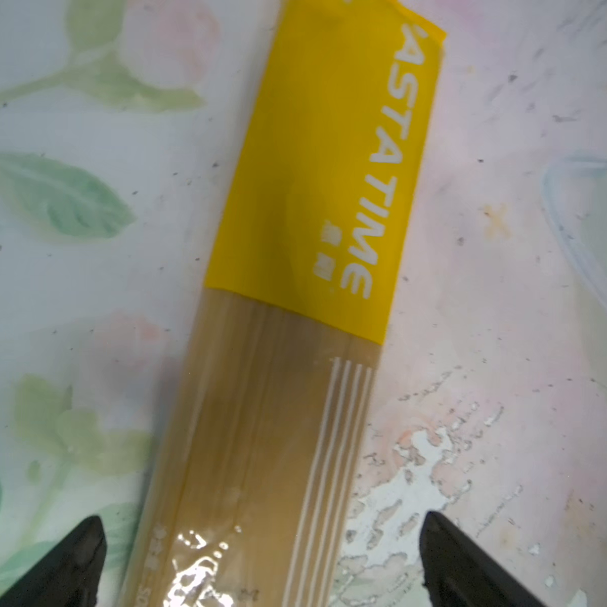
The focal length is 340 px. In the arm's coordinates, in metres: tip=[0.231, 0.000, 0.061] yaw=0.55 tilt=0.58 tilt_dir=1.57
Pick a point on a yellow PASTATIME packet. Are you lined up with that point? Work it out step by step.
Yellow PASTATIME packet: pixel (318, 205)
Where the gripper would land: (226, 480)
Error right in the picture ≈ 0.038 m
Error up in the picture ≈ 0.101 m
Picture right, in the arm's axes = (cos(yaw), sin(yaw)) = (cos(0.55), sin(0.55)) = (0.853, 0.523)
Picture up, in the arm's axes = (-sin(yaw), cos(yaw)) = (-0.523, 0.853)
Move = error right × picture right + error up × picture up = 0.038 × (0.853, 0.523) + 0.101 × (-0.523, 0.853) = (-0.020, 0.106) m
Target = tip + move = (0.231, 0.000) + (-0.020, 0.106) = (0.211, 0.106) m
Distance to move = √((-0.020)² + 0.106²) = 0.108 m
Lined up (within 0.02 m)? 0.108 ≥ 0.02, so no
